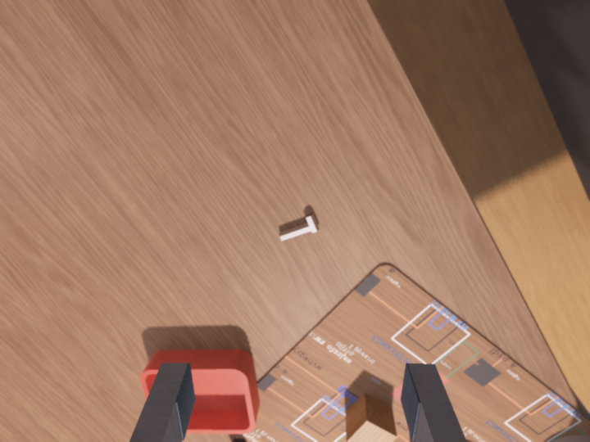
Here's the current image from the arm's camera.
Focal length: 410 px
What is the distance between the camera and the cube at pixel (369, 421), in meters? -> About 0.409 m
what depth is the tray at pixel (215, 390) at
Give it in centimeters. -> About 45.7 cm
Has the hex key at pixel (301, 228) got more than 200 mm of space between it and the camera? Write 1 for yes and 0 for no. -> 1
